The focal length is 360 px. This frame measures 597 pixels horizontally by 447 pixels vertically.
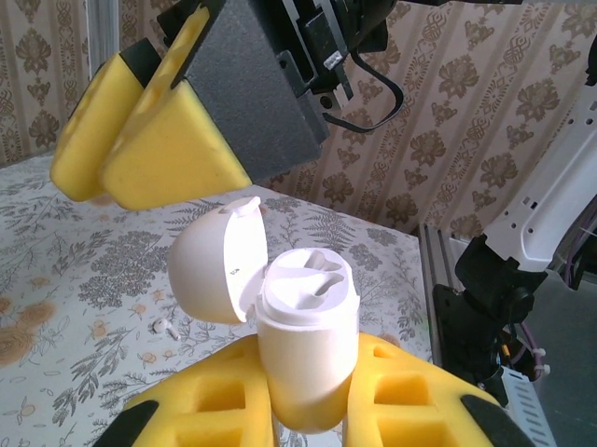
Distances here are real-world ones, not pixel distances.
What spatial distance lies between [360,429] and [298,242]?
0.549m

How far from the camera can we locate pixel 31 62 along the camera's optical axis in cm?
61.3

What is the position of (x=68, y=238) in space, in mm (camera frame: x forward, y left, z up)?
(481, 311, -20)

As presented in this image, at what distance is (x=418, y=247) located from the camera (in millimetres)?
685

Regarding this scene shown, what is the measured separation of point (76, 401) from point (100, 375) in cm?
2.8

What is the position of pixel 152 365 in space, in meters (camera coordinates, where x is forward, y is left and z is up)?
(0.358, 0.148, -0.141)

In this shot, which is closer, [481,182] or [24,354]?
[24,354]

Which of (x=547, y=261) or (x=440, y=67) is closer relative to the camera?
(x=547, y=261)

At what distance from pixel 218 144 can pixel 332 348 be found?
0.064 meters

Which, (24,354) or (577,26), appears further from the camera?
(577,26)

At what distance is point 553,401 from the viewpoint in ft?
1.458

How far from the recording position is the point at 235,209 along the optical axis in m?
0.073

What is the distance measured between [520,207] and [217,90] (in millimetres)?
392

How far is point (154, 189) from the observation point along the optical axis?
0.345ft

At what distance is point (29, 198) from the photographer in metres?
0.531

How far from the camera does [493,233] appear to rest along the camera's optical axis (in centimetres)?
41.8

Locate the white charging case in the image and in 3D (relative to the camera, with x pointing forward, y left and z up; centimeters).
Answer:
[308,326], at (6.3, -0.1, -1.8)

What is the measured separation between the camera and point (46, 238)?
471mm
